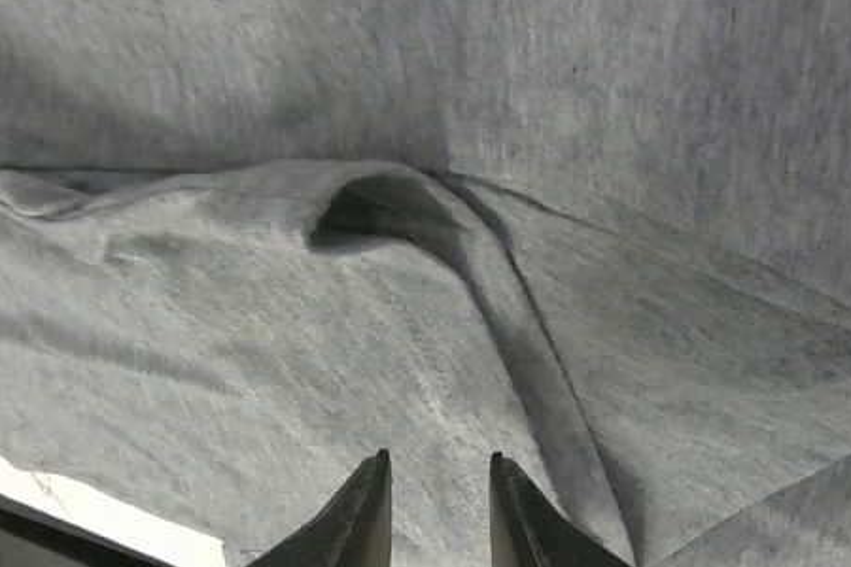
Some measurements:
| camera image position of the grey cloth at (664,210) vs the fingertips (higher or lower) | higher |
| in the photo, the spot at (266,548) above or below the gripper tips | below |
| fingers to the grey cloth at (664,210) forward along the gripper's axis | 1 in |
